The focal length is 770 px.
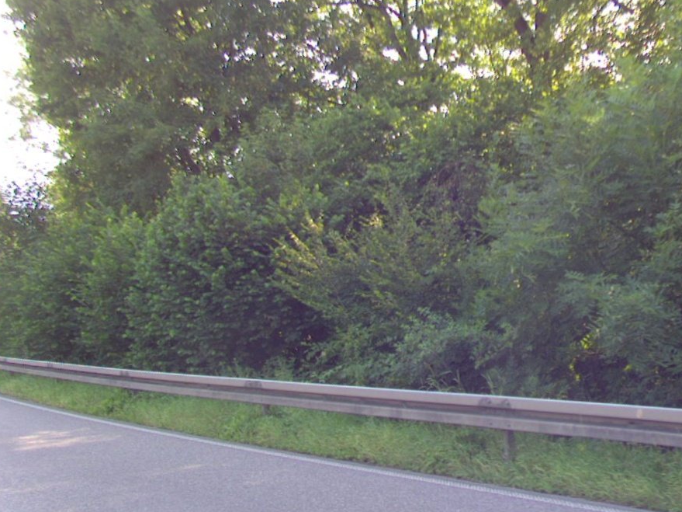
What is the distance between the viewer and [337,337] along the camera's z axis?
1241 centimetres

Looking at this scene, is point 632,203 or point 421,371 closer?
point 632,203

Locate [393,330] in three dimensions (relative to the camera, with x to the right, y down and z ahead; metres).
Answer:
(0.89, 1.20, 12.74)

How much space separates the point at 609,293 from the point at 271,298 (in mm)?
8679

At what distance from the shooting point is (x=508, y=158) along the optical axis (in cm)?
1820

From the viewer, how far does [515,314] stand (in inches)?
430

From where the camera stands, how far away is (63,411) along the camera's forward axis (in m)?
14.4

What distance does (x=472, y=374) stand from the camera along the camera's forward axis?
10937 mm

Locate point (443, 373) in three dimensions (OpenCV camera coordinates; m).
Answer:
(1.43, 1.59, 10.63)

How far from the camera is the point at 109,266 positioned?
18023mm

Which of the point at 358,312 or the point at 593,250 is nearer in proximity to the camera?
the point at 593,250

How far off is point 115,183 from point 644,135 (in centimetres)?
2084

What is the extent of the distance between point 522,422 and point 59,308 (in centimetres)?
1629

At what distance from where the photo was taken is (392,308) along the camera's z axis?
11.5 metres

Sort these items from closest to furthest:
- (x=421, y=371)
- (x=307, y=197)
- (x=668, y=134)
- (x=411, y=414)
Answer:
(x=411, y=414), (x=668, y=134), (x=421, y=371), (x=307, y=197)

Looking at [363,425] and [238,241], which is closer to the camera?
[363,425]

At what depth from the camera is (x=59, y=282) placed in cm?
2086

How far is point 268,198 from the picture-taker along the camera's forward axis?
57.4 ft

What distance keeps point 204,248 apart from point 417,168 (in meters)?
5.05

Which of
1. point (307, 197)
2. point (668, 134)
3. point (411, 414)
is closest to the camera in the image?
point (411, 414)

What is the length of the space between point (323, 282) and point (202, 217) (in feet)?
12.7

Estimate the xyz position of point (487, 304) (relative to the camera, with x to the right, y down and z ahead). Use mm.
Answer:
(2114, 683, 10981)

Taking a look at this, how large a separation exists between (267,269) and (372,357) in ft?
12.5
